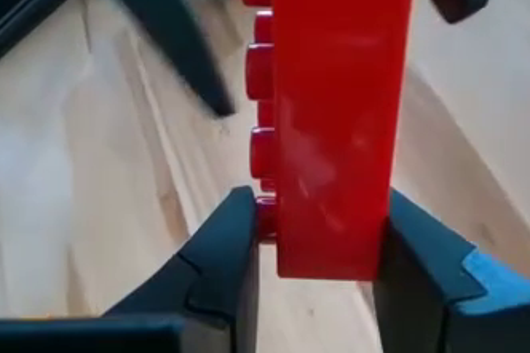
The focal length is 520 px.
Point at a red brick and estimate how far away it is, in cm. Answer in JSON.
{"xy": [332, 79], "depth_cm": 7.7}
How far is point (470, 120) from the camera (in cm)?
26.6
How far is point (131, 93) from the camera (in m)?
0.405
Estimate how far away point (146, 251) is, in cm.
34.6
